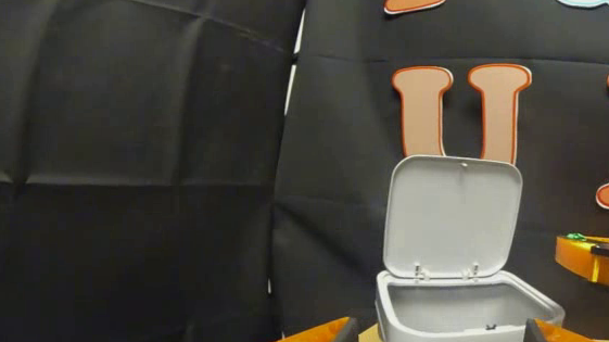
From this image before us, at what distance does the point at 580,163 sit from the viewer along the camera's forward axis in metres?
0.516

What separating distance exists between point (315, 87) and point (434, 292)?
65.8cm

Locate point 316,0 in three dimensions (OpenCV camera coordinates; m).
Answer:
(-0.006, -0.561, 0.921)

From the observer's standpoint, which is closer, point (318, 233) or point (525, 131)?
point (525, 131)

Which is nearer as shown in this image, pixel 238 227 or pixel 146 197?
pixel 146 197

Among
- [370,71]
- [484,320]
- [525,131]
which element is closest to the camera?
[484,320]

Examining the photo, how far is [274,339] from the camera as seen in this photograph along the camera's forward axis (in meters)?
0.968

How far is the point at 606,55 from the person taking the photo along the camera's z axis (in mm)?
446

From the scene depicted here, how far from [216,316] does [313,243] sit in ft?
1.166

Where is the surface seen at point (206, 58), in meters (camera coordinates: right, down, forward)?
(-0.239, -0.273, 0.731)

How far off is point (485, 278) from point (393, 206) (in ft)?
0.702

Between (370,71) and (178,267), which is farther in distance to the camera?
(370,71)

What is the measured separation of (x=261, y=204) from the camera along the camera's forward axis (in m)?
0.929

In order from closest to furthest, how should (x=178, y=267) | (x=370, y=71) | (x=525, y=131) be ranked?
(x=525, y=131) → (x=178, y=267) → (x=370, y=71)

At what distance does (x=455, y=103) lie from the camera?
27.59 inches

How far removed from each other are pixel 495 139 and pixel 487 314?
1.307 ft

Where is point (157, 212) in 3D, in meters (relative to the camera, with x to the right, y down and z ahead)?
(-0.317, 0.095, 0.683)

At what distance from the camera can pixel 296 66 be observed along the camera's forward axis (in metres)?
0.943

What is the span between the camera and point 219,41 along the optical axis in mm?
749

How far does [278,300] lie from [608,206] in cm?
92.7

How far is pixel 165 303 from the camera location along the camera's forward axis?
2.263 feet

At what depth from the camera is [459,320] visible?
503 millimetres

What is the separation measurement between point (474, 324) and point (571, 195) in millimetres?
356
